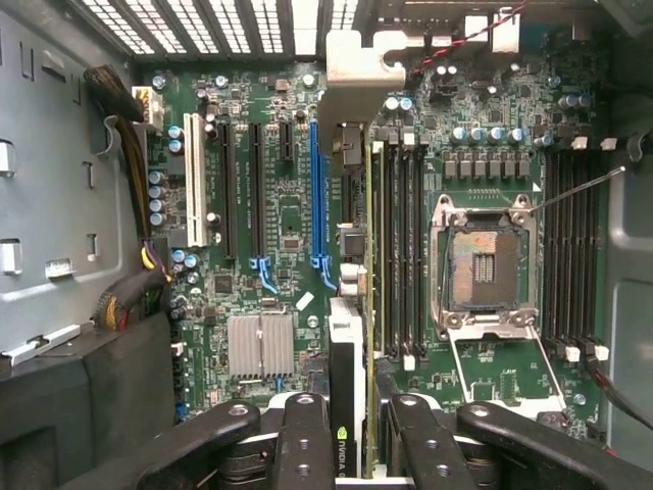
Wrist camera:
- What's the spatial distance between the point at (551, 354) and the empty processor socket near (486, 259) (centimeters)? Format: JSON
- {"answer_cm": 9}
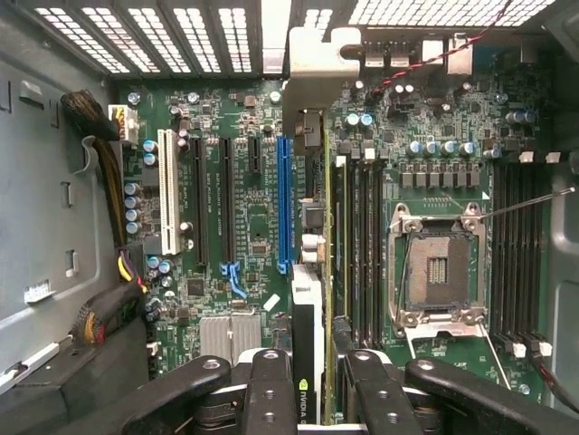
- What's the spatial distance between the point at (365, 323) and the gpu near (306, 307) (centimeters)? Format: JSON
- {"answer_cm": 16}
